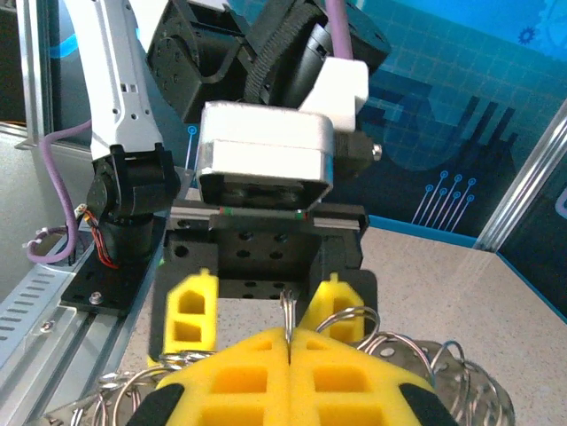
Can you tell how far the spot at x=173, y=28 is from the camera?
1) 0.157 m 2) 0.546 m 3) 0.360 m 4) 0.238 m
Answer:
4) 0.238 m
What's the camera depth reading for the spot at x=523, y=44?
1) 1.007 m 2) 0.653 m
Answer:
2) 0.653 m
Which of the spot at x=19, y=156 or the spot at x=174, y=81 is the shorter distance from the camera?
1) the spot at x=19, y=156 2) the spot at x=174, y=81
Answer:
2) the spot at x=174, y=81
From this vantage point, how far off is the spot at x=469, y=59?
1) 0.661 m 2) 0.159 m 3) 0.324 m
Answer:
1) 0.661 m
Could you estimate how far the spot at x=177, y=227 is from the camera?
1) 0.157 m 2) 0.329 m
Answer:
1) 0.157 m
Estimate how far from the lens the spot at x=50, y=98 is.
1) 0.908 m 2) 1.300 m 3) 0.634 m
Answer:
3) 0.634 m
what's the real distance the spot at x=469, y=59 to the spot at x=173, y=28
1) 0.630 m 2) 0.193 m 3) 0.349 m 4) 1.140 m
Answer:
1) 0.630 m
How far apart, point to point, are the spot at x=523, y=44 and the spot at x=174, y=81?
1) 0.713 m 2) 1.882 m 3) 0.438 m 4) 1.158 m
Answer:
1) 0.713 m
